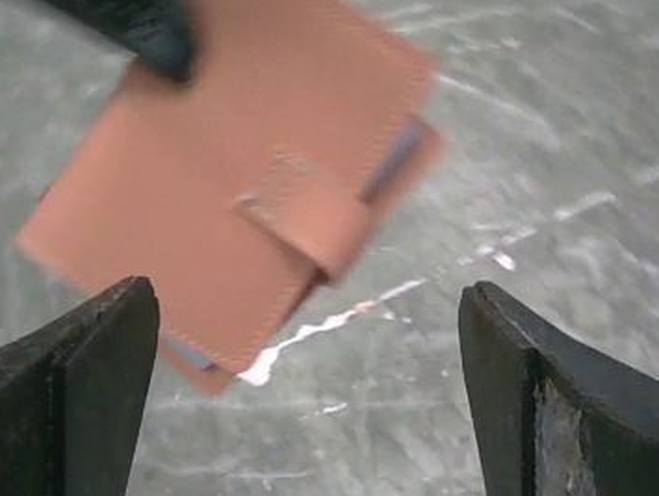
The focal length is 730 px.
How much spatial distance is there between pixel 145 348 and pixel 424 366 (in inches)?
7.79

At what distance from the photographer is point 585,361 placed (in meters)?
0.097

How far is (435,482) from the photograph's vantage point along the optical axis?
305 mm

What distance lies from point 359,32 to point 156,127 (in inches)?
2.37

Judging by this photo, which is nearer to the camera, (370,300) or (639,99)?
(370,300)

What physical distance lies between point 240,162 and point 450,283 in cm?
16.5

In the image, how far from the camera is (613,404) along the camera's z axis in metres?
0.080

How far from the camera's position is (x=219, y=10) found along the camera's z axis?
18.8 cm

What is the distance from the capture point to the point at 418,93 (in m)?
0.200

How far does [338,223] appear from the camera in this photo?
201 millimetres

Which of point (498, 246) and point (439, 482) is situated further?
point (498, 246)

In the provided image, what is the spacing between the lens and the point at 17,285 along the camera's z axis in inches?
14.08

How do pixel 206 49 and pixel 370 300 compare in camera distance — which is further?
pixel 370 300

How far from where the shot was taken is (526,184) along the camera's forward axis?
0.355 meters

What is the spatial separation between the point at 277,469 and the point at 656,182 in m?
0.222

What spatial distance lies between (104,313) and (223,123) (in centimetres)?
8.5

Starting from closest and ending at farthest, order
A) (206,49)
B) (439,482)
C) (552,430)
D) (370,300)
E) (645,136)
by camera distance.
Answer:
1. (552,430)
2. (206,49)
3. (439,482)
4. (370,300)
5. (645,136)

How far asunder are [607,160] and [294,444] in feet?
0.664

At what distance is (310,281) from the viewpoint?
20.7cm

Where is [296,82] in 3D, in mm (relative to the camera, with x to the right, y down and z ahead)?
(-9, -45, 195)

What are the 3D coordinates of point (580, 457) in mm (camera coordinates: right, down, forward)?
(26, 22, 77)

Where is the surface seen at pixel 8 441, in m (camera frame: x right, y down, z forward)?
(-0.037, 0.022, 0.086)

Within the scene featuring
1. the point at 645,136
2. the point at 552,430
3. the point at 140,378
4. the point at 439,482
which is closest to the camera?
the point at 552,430
